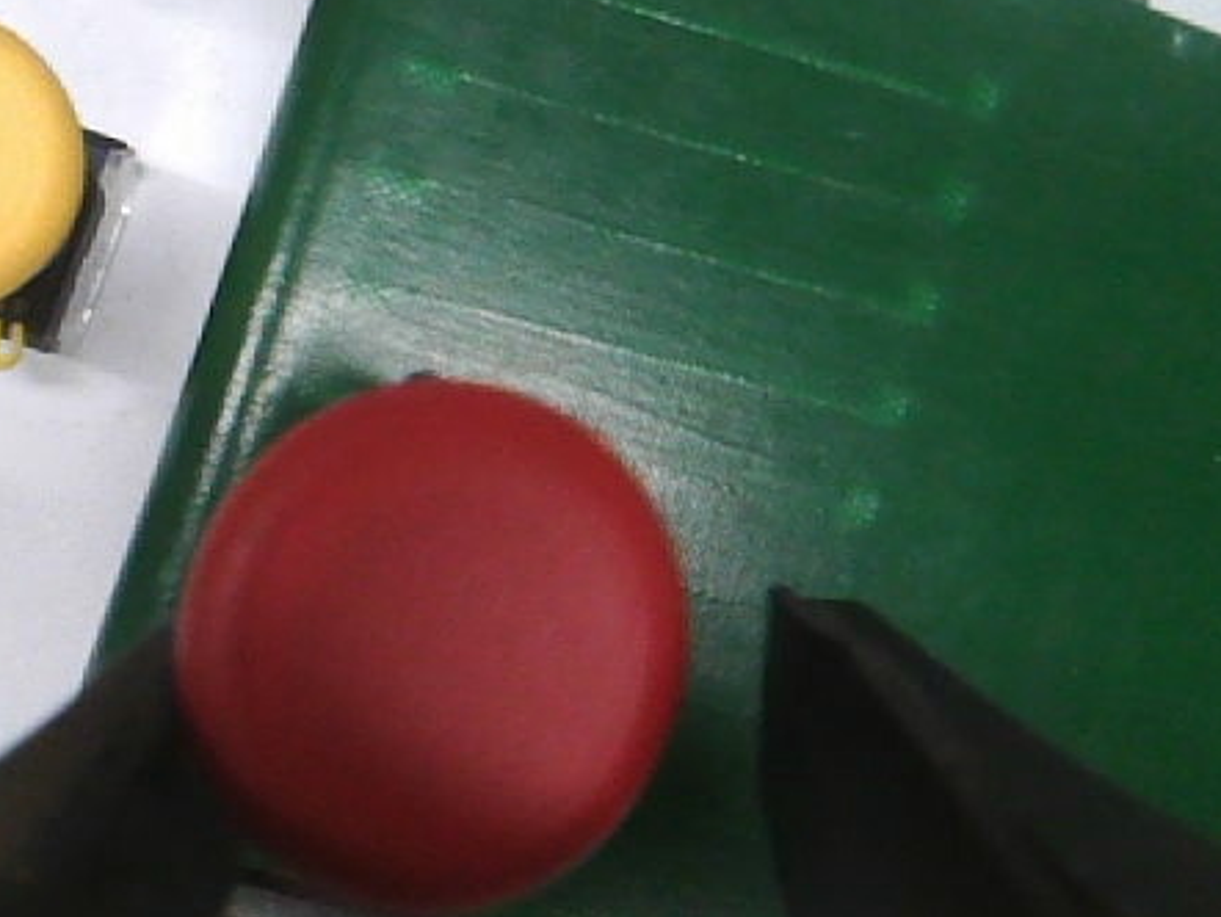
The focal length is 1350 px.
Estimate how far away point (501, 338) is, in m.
0.181
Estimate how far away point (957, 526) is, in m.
0.190
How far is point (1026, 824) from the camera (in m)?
0.082
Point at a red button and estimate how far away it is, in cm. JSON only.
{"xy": [432, 622], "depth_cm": 10.6}
